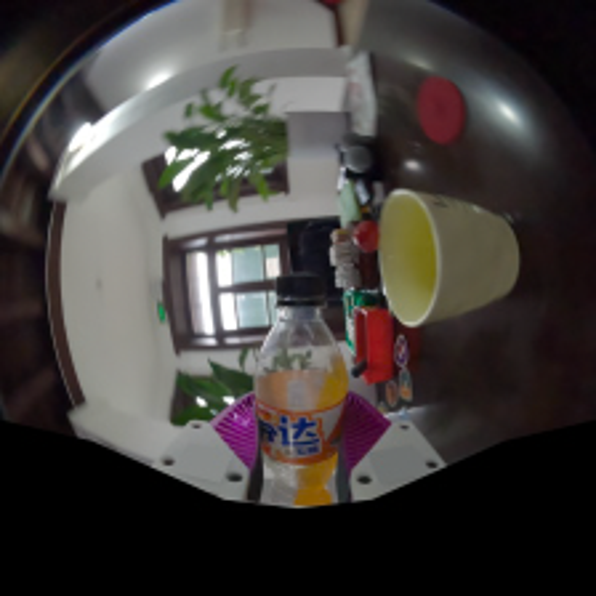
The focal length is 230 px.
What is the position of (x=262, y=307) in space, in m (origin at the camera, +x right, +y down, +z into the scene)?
(-0.622, 0.176, 3.833)

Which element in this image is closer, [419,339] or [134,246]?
[419,339]

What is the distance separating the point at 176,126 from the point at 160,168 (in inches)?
98.08

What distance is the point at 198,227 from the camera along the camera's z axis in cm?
329.3

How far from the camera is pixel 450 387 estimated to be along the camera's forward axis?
0.212 m

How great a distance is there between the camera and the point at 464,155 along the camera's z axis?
142 millimetres

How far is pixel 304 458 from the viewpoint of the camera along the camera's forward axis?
99 mm

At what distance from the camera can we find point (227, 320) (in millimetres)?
3832

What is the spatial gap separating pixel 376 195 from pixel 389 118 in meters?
0.147

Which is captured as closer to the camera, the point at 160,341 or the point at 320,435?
the point at 320,435

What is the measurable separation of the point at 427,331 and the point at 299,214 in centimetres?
332.6

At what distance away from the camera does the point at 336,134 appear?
0.467m

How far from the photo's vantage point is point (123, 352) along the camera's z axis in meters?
2.420

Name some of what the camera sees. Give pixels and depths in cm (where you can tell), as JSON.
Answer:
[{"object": "clear plastic bottle", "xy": [301, 400]}, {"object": "yellow cup", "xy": [445, 256], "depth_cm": 10.1}]

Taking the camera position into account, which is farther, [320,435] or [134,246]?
[134,246]

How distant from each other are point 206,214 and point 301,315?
3.719 meters

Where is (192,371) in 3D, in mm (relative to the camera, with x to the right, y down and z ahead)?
(-1824, 1274, 3541)

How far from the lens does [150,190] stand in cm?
283.4
